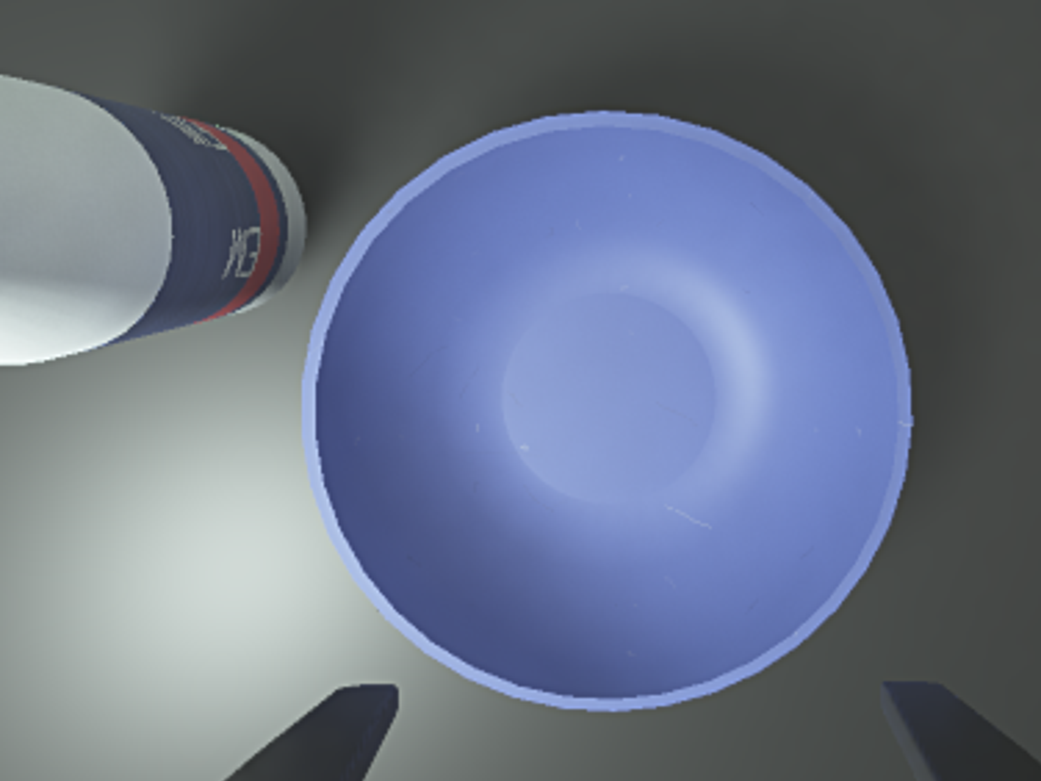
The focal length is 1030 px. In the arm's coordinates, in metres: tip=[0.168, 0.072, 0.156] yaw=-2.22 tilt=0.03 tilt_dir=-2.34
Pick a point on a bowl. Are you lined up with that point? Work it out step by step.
Bowl: pixel (607, 411)
Going straight down, the gripper lands at: (624, 449)
Offset right in the image ~ -0.004 m
Offset up in the image ~ 0.011 m
Image right, in the arm's axes = (cos(yaw), sin(yaw)) = (cos(-2.22), sin(-2.22)) = (-0.605, -0.797)
Image up, in the arm's axes = (-sin(yaw), cos(yaw)) = (0.797, -0.605)
Move = offset right * image right + offset up * image up = -0.004 * (-0.605, -0.797) + 0.011 * (0.797, -0.605) = (0.011, -0.003) m
New position = tip + move = (0.168, 0.072) + (0.011, -0.003) = (0.179, 0.069) m
Length of the move = sqrt(0.011**2 + (-0.003)**2) = 0.011 m
Lined up (within 0.02 m)? 0.011 < 0.02, so yes
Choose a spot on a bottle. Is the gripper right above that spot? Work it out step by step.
Bottle: pixel (92, 220)
Going straight down, the gripper lands at: (624, 449)
Offset right in the image ~ -0.083 m
Offset up in the image ~ 0.060 m
Image right, in the arm's axes = (cos(yaw), sin(yaw)) = (cos(-2.22), sin(-2.22)) = (-0.605, -0.797)
Image up, in the arm's axes = (-sin(yaw), cos(yaw)) = (0.797, -0.605)
Move = offset right * image right + offset up * image up = -0.083 * (-0.605, -0.797) + 0.060 * (0.797, -0.605) = (0.098, 0.030) m
New position = tip + move = (0.168, 0.072) + (0.098, 0.030) = (0.266, 0.102) m
Length of the move = sqrt(0.098**2 + 0.030**2) = 0.102 m
Lined up (within 0.02 m)? 0.102 >= 0.02, so no
